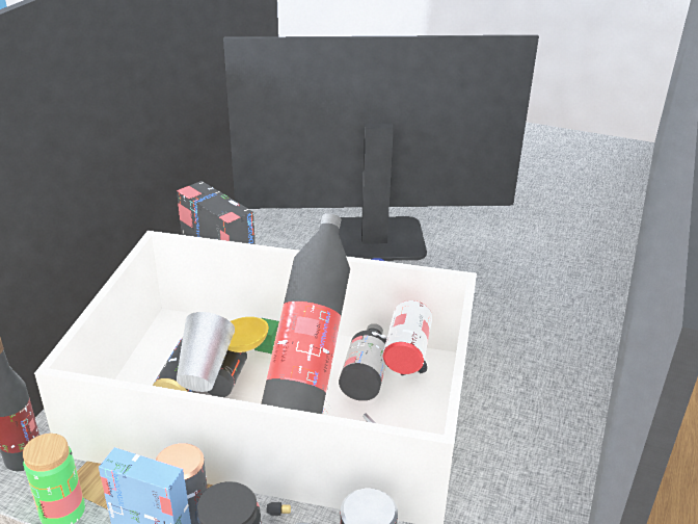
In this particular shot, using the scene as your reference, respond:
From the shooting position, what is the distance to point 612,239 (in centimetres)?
178.8

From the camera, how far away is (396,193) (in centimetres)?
170.3

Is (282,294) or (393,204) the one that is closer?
(282,294)

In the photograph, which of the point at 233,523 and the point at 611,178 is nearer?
the point at 233,523

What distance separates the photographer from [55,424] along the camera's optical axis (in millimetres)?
1193

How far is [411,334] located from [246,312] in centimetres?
36.7

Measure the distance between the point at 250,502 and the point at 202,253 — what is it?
564mm

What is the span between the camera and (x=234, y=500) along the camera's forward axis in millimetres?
1009

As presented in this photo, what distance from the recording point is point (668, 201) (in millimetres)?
1049

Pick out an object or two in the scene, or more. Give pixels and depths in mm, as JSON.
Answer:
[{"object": "monitor", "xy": [378, 127], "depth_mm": 1593}, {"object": "bottle", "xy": [310, 322], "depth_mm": 1135}, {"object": "plug", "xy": [277, 508], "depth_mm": 1139}]

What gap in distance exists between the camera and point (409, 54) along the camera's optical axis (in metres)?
1.535

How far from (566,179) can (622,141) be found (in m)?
0.299

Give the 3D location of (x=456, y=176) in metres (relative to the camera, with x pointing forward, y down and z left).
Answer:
(1.687, -0.180, -0.225)

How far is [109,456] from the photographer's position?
101.2 cm

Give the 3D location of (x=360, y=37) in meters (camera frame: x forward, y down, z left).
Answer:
(1.511, -0.422, -0.022)

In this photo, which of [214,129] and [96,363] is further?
[214,129]

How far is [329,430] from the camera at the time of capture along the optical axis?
107.7cm

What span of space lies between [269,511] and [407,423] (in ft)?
0.921
